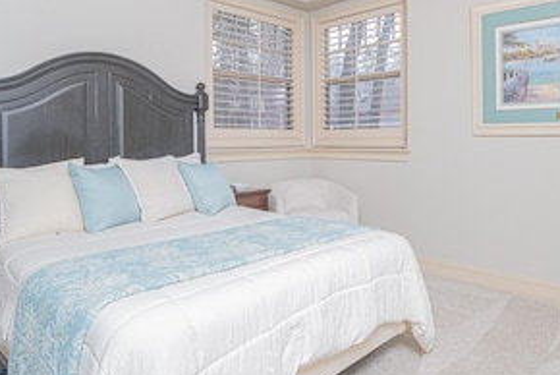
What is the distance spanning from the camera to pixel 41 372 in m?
1.73

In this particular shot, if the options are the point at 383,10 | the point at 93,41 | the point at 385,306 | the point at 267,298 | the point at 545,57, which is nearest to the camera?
the point at 267,298

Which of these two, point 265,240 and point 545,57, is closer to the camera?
point 265,240

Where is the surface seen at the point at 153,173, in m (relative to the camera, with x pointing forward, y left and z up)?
(3.17, 0.80, 0.13)

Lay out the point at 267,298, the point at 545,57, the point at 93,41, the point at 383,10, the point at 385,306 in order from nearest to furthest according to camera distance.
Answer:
the point at 267,298 → the point at 385,306 → the point at 545,57 → the point at 93,41 → the point at 383,10

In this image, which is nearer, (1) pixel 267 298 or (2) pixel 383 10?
(1) pixel 267 298

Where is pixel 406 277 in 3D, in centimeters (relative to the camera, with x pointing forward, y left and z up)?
(232, -69, -46)

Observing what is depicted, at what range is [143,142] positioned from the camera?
3.58m

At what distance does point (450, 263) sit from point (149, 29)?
3.09 m

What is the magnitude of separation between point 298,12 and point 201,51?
4.75 ft

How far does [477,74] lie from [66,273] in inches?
116

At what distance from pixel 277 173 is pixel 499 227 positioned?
7.41ft

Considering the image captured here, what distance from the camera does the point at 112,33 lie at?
343cm

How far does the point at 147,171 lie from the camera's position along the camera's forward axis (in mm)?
3172

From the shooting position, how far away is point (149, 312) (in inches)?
60.0

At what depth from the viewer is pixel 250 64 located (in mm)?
4491

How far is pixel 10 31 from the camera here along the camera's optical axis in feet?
9.92

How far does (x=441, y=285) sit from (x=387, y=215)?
875mm

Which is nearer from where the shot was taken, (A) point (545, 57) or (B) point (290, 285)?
(B) point (290, 285)

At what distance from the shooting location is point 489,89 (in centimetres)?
317

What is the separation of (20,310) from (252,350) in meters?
0.93

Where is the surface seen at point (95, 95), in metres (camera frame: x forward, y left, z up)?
(3.31, 1.24, 0.67)

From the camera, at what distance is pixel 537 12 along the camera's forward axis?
280cm
